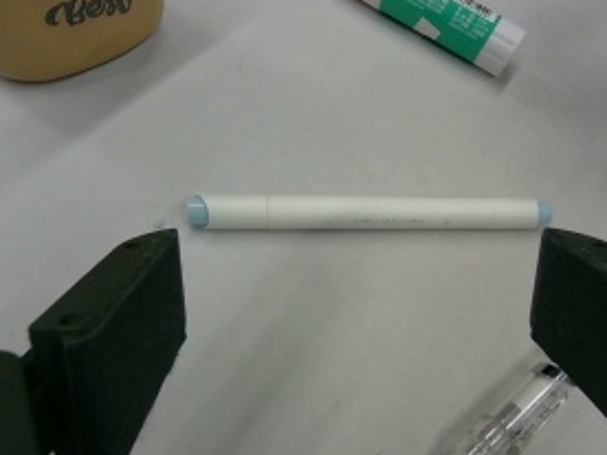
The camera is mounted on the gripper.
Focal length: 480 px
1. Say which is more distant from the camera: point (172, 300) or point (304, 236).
Point (304, 236).
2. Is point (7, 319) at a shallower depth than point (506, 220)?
Yes.
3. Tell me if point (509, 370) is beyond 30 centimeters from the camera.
No.
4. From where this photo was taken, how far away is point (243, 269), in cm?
17.0 centimeters.
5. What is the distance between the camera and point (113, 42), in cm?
19.1 centimeters.
